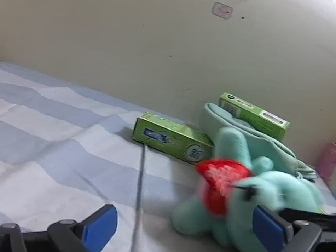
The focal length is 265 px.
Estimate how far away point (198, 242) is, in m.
0.194
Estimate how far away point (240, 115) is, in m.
0.417
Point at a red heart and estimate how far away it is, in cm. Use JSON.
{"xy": [220, 182], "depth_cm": 18.2}
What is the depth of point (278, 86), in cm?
45.5
